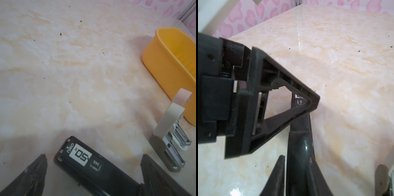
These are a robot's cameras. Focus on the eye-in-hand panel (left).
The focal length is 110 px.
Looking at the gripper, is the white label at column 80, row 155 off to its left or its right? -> Left, judging by the image.
